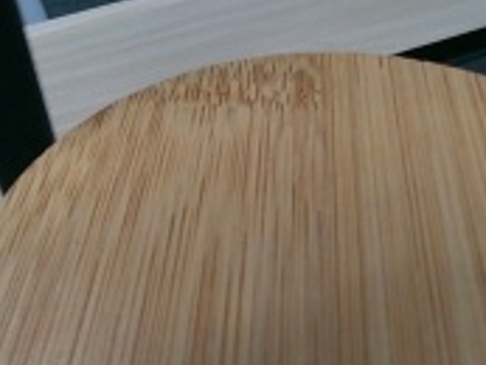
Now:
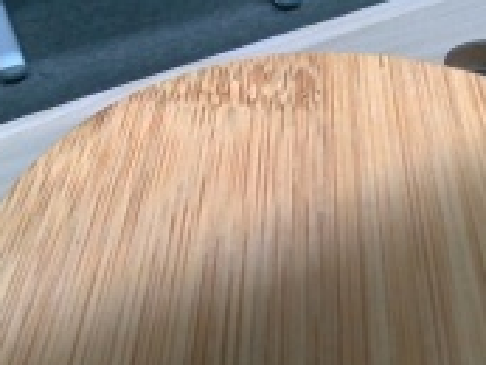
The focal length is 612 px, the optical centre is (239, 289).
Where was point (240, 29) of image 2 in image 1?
hidden
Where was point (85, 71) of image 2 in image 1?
hidden
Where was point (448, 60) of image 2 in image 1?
out of view
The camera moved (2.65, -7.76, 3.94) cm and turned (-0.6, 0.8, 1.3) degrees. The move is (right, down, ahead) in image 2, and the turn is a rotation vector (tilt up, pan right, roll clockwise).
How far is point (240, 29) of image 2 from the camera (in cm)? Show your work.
Same point in image 1: hidden, so can't triangulate
Depth ≈ 155.5 cm
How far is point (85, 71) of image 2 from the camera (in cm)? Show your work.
Same point in image 1: hidden, so can't triangulate
Depth ≈ 145.4 cm
